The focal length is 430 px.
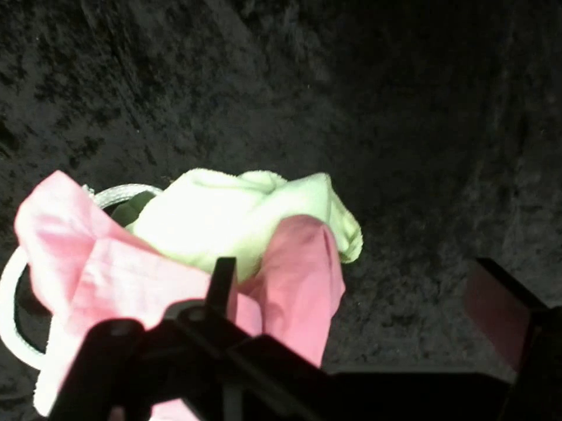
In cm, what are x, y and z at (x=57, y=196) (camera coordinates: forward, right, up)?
(24.3, -12.8, 0.8)

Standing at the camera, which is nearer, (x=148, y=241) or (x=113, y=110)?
(x=148, y=241)

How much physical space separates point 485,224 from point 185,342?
31.6 cm

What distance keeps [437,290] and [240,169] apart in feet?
0.648

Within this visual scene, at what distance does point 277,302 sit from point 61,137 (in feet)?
0.780

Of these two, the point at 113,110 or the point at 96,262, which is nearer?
the point at 96,262

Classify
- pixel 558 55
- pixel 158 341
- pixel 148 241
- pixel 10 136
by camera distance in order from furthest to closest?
pixel 10 136, pixel 558 55, pixel 148 241, pixel 158 341

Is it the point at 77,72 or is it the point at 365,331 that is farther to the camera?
the point at 365,331

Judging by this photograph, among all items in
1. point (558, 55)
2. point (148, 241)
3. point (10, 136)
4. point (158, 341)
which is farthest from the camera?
point (10, 136)

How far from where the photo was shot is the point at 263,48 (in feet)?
1.085

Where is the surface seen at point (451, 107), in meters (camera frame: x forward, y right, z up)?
(0.336, 0.132, 0.080)

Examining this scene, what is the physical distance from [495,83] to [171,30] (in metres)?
0.251

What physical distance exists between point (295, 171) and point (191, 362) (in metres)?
0.256

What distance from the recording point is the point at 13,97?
347 mm

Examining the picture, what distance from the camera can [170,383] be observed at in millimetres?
112

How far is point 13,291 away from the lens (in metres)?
0.382

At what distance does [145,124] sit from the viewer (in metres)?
0.347

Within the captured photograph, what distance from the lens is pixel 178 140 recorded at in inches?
13.79

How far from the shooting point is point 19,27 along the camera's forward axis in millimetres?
334

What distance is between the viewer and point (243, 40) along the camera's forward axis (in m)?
0.330

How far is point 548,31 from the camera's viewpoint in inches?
12.61

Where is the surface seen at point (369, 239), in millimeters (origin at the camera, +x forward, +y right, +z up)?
(364, 75, -25)

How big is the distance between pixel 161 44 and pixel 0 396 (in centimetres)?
37.1
